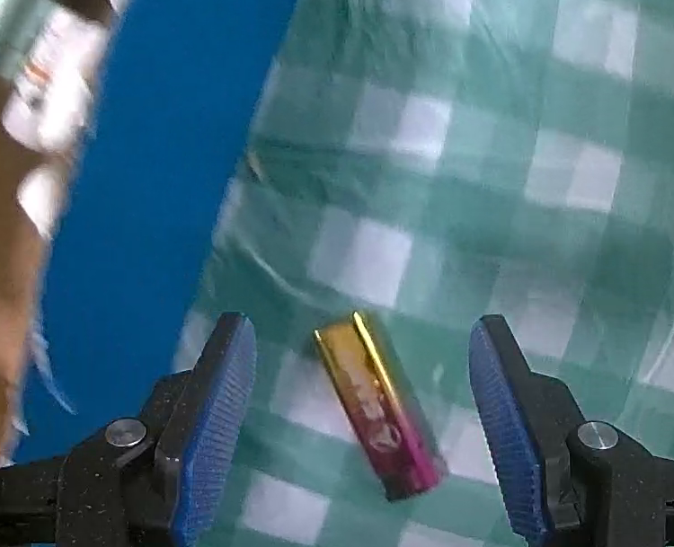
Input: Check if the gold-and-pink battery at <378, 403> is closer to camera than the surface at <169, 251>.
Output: No.
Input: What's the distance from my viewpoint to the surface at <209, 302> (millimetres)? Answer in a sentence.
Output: Looking through the camera, the surface at <209, 302> is about 225 mm away.
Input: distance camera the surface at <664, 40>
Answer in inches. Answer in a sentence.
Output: Relative to the camera, the surface at <664, 40> sits at a depth of 7.1 in.
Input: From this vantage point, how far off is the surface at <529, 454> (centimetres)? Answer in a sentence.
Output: The z-distance from the camera to the surface at <529, 454> is 7.5 cm.
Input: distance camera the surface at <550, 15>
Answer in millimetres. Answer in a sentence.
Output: The surface at <550, 15> lies at roughly 188 mm from the camera.
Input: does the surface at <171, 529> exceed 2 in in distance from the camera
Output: Yes.
